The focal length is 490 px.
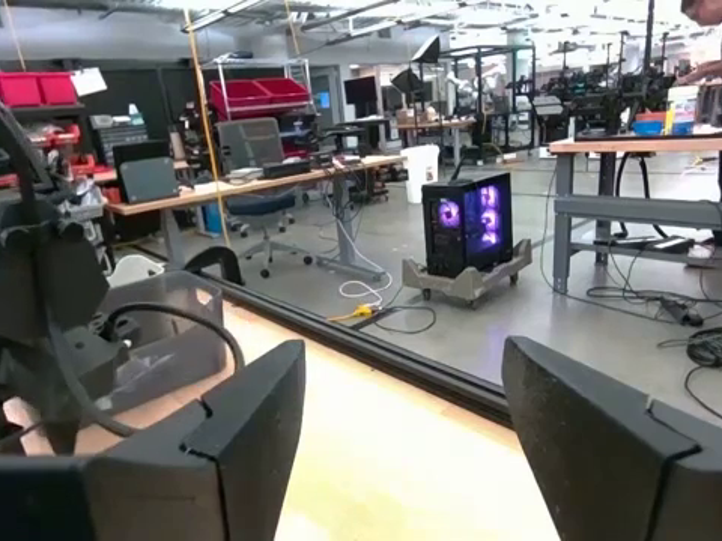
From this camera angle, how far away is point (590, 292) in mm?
2563

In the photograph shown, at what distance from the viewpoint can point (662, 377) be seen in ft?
5.813

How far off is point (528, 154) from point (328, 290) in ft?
9.524

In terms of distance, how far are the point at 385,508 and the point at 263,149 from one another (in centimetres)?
312.6

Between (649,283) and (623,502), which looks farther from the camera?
(649,283)

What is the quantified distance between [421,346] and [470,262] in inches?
27.43

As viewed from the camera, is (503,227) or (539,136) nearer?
(503,227)

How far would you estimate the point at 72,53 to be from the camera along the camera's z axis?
14.860ft

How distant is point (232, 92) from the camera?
365.1 centimetres

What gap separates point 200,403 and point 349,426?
1.072 feet

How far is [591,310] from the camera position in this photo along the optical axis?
2.367m

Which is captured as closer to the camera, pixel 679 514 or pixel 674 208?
pixel 679 514

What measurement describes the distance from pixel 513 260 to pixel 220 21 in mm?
3847

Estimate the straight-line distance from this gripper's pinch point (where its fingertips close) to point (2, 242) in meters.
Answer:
0.223

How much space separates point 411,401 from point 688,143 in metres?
1.537

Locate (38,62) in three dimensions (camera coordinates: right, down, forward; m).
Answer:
(-2.970, -1.918, 4.423)

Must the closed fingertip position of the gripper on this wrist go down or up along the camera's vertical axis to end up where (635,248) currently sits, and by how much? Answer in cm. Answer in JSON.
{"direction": "up", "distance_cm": 12.7}

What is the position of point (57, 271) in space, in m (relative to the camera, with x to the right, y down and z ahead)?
(-0.162, 0.000, 0.257)

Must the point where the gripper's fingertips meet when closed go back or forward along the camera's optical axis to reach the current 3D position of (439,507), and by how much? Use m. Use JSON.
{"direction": "forward", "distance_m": 0.190}

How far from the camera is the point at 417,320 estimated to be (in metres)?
2.425

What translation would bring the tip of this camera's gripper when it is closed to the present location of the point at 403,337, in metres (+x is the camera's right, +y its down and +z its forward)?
(0.189, 0.290, 2.153)

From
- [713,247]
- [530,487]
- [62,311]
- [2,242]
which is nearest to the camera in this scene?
[2,242]

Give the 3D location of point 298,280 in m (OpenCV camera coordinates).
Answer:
(-0.406, 0.064, 3.177)

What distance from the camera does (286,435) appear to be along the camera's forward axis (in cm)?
8.8

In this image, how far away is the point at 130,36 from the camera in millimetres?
4720

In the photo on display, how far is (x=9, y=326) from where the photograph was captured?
24.5 centimetres

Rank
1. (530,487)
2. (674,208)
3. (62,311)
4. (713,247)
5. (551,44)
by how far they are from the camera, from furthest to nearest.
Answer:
1. (551,44)
2. (713,247)
3. (674,208)
4. (530,487)
5. (62,311)
